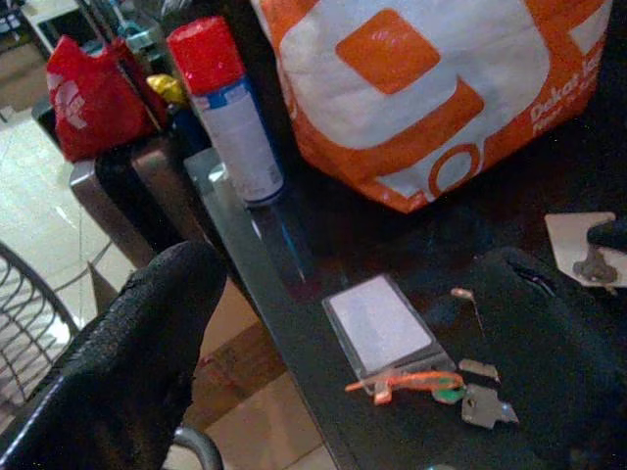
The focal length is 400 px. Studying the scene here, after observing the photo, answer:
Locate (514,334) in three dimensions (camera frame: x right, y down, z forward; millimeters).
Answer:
(40, 19, 79)

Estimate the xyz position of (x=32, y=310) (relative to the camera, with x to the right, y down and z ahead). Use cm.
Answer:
(-21.7, 5.5, 30.8)

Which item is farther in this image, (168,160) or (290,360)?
(168,160)

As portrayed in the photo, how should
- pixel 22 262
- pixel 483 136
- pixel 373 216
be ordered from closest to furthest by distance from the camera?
pixel 22 262, pixel 483 136, pixel 373 216

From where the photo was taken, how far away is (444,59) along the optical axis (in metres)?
0.30

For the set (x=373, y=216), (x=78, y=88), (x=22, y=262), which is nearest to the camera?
(x=22, y=262)

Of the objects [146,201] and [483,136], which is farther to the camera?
[146,201]

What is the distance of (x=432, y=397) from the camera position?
0.897ft

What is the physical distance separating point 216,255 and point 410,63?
10.46 inches

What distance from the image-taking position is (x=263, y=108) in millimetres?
446

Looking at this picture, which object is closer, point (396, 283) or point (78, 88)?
point (396, 283)

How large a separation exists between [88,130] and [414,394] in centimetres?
87.3

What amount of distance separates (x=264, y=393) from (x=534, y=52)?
85.1 centimetres

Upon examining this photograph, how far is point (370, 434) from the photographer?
27.2cm

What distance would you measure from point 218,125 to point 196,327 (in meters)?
0.36

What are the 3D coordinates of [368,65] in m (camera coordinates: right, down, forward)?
(0.041, -0.132, 0.301)

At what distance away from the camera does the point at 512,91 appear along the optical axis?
347 mm

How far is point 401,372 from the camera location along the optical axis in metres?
0.28

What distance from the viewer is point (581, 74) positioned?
0.38 meters

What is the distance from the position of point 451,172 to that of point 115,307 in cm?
36.0

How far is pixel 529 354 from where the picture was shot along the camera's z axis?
0.07 metres

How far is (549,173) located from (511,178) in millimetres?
35

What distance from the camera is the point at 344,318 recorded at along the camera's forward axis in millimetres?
333
